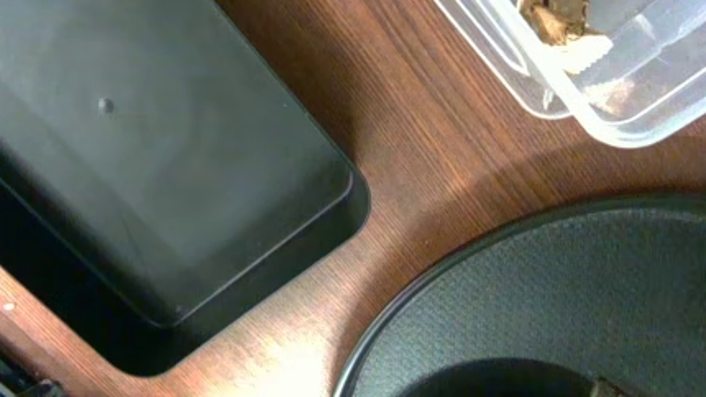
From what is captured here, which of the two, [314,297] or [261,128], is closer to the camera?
[261,128]

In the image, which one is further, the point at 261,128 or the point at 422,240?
the point at 422,240

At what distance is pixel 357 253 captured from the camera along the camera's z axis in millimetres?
324

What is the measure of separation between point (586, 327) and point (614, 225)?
7.0cm

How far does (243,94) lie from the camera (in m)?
0.291

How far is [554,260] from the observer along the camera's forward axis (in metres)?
0.320

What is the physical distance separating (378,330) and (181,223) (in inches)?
5.47

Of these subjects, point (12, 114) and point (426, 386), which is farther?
point (426, 386)

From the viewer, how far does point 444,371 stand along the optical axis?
34.9 centimetres

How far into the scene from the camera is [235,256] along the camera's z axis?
324 millimetres

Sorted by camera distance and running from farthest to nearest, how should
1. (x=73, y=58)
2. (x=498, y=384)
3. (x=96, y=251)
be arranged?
(x=498, y=384) > (x=96, y=251) > (x=73, y=58)

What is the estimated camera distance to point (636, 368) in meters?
0.346

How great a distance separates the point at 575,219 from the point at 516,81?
0.288ft

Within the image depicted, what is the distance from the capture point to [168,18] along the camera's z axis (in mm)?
279

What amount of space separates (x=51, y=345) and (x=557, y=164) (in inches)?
13.53

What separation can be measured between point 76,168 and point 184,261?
84 mm

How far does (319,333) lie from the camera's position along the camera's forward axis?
343mm

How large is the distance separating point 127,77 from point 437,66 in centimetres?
16.8

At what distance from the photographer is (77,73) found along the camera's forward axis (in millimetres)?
288

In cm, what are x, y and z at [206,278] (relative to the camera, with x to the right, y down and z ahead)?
(-9.2, 5.0, 32.9)

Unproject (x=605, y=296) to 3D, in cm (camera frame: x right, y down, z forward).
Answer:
(15.4, 6.0, 32.9)

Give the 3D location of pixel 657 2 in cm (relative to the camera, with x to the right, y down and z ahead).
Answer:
(15.1, -9.7, 27.4)

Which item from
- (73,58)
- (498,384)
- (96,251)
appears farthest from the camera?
(498,384)
